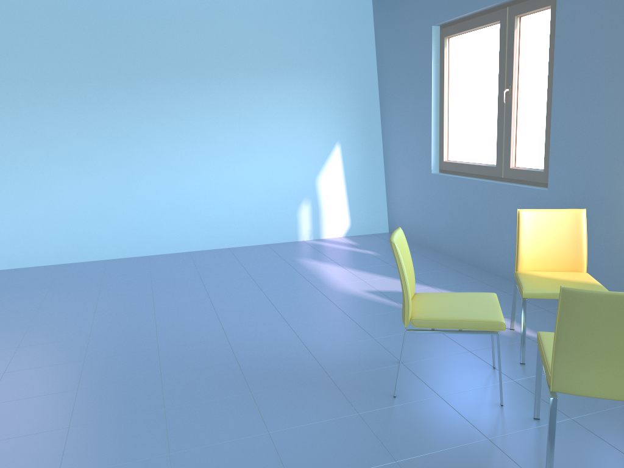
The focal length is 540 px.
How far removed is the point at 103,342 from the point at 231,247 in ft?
7.90

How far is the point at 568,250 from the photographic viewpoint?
2.88m

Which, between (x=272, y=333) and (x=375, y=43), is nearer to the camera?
(x=272, y=333)

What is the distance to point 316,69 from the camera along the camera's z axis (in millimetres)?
5563

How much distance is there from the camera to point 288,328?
10.7 feet

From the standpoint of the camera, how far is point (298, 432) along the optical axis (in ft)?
7.08

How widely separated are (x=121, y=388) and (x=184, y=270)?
6.99ft

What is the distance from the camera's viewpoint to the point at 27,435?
7.30 ft

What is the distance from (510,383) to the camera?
2.48 metres

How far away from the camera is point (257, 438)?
2.13m

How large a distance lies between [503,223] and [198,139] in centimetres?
293

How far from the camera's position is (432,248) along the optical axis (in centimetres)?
503

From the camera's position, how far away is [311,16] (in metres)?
5.52

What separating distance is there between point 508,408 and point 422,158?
10.2ft

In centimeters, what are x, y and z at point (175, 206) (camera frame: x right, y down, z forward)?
(-133, -27, 527)

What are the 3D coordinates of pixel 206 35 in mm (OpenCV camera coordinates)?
(-1016, -1922, 5221)

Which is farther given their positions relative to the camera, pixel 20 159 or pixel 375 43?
pixel 375 43

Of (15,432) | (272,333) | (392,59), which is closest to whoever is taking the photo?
(15,432)

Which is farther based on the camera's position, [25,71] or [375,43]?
[375,43]

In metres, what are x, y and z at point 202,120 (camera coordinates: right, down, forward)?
(-1.07, -1.10, 5.25)

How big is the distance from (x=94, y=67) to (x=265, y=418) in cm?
395

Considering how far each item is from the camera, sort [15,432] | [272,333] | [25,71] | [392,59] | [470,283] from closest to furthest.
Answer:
[15,432]
[272,333]
[470,283]
[25,71]
[392,59]

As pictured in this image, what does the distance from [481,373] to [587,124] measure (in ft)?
5.36
